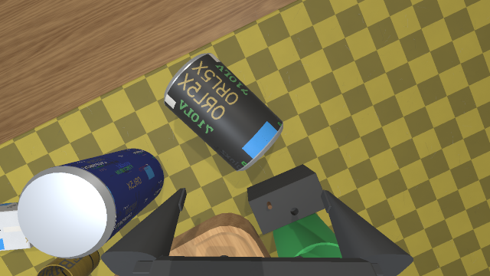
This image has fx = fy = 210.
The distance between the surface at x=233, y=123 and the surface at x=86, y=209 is 13.2 centimeters.
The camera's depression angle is 85°.
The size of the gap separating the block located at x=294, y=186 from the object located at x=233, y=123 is 3.3 centimeters.
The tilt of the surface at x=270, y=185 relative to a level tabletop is 90°.
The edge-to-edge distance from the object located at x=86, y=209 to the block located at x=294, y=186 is 10.6 centimeters.
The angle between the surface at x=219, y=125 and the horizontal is 17°.
